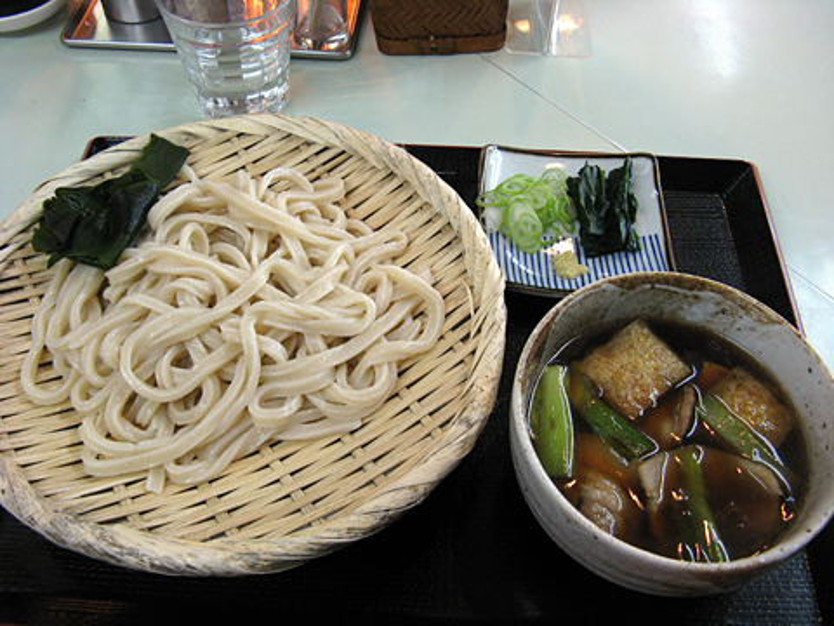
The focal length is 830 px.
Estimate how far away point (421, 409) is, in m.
0.371
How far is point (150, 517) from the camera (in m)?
0.348
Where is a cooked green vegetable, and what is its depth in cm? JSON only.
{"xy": [106, 209], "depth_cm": 41.2}
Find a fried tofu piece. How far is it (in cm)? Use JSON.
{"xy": [635, 369], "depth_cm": 34.2}
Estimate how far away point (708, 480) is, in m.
0.319
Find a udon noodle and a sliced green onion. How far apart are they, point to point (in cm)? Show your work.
Udon noodle: pixel (230, 329), depth ≈ 38.9 cm
Sliced green onion: pixel (697, 512), depth ≈ 31.4 cm
Difference in the image plane ≈ 20.5 cm
Depth difference = 38.9 - 31.4 = 7.5 cm
Total distance = sqrt(difference in the image plane^2 + depth difference^2) = sqrt(20.5^2 + 7.5^2) = 21.8 cm
